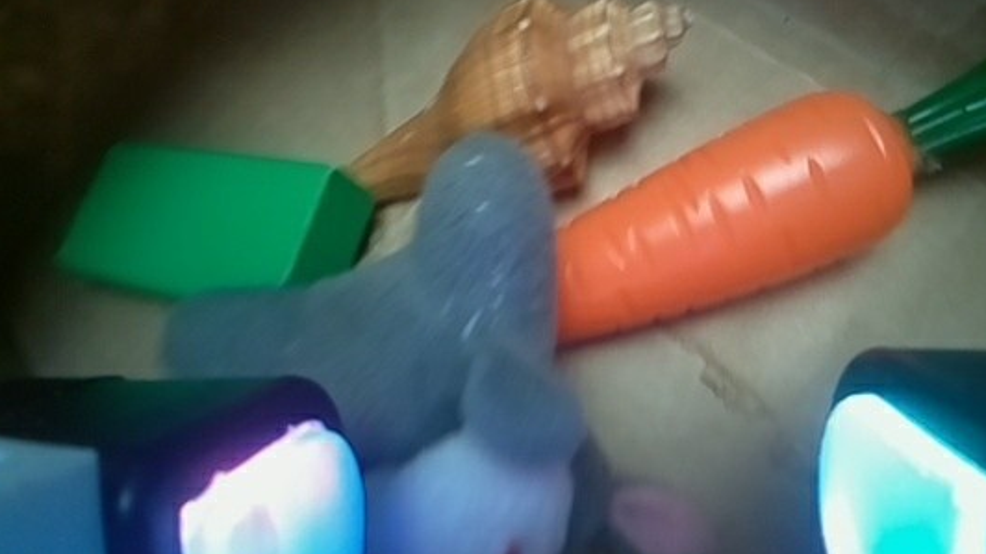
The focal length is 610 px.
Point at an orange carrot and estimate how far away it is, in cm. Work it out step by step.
Location: (803, 186)
Opposite edges: (778, 107), (839, 259)
Apparent span = √((839 − 778)² + (259 − 107)²) = 164 px
Real span ≈ 2.8 cm
Distance from the camera = focal length × real span / apparent span = 610 × 2.8 / 164 = 10.4 cm
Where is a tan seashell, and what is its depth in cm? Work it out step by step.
Location: (547, 75)
Opposite edges: (467, 45), (586, 157)
Apparent span = √((586 − 467)² + (157 − 45)²) = 163 px
Real span ≈ 3.0 cm
Distance from the camera = focal length × real span / apparent span = 610 × 3.0 / 163 = 11.2 cm
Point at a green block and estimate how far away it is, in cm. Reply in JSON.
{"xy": [173, 219], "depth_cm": 11.4}
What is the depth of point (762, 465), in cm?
10.9
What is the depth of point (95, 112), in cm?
14.1
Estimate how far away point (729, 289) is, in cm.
10.5
